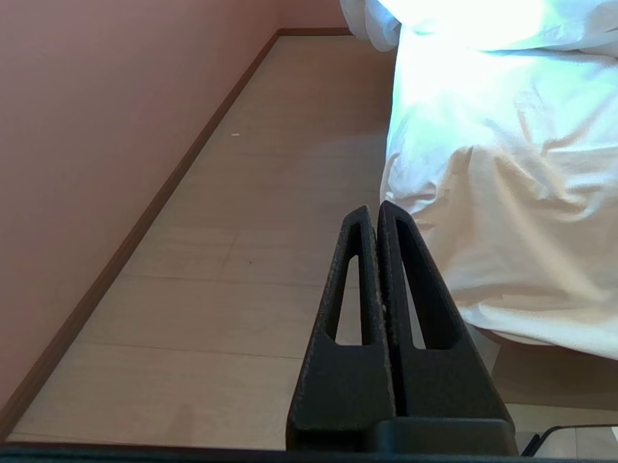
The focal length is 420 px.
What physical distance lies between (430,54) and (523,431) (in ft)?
2.078

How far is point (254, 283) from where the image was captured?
1.016 metres

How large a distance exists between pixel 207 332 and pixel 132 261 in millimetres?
330

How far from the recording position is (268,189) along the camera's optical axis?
1.308 m

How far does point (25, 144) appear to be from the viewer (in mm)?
826

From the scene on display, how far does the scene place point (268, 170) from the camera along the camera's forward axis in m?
1.392

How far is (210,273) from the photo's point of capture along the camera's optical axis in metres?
1.057

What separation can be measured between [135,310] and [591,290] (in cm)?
89.8

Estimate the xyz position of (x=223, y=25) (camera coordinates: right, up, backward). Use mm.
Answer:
(-327, 816, -1705)

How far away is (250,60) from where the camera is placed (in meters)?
2.043

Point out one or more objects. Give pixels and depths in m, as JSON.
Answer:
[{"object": "wooden floor", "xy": [261, 193], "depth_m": 1.293}, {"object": "pink wall", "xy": [41, 160], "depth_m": 0.861}]

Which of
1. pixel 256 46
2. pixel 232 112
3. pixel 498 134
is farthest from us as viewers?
pixel 256 46

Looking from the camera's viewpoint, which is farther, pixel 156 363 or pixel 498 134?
pixel 156 363

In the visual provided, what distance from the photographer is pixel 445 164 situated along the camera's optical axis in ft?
1.362

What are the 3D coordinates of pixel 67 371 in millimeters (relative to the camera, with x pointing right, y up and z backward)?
(-484, -283, -885)

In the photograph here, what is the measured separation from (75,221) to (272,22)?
1834 mm

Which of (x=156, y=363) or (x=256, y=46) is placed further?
(x=256, y=46)

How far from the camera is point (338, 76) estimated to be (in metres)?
1.946
